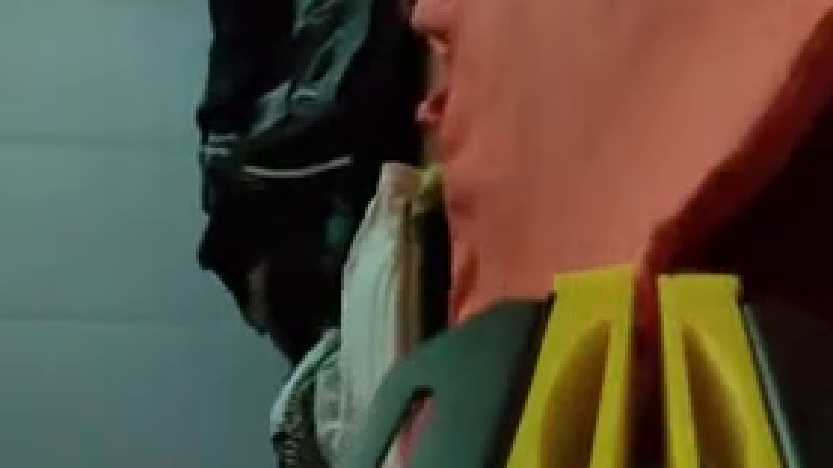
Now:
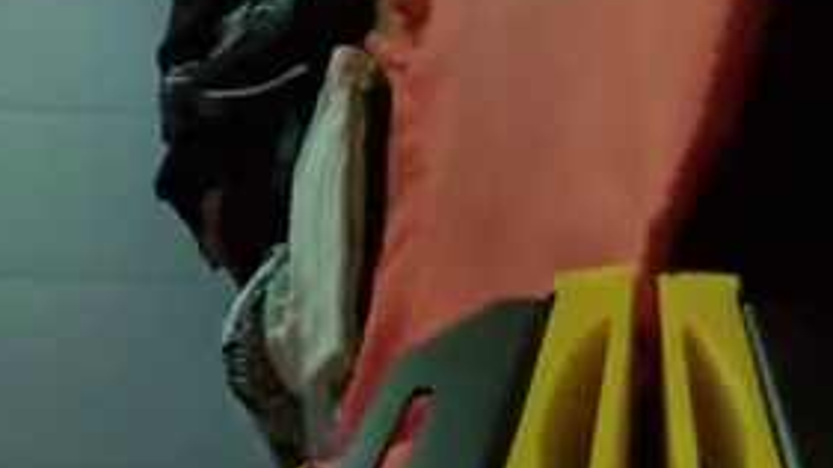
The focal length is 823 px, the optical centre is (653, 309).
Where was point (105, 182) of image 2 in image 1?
[145, 222]
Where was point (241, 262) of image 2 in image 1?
[288, 337]
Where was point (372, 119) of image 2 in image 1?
[427, 237]
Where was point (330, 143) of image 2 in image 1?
[382, 264]
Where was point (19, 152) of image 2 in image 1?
[56, 189]
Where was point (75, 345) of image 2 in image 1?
[118, 387]
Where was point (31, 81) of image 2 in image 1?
[67, 115]
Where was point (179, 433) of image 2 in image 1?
out of view
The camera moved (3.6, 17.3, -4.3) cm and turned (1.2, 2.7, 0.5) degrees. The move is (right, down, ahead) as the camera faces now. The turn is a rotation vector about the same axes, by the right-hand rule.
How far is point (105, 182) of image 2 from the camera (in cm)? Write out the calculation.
In image 1: (145, 222)
Lens distortion: too large to triangulate
Depth: about 212.0 cm
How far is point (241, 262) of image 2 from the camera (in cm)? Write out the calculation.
In image 1: (288, 337)
Lens distortion: too large to triangulate
Depth: about 142.8 cm
